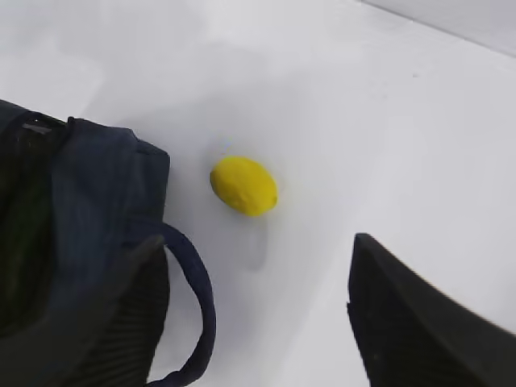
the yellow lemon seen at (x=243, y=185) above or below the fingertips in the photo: above
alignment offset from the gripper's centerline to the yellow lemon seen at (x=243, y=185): 0.3 inches left, 3.7 inches down
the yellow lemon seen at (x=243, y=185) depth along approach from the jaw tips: 10.0 inches
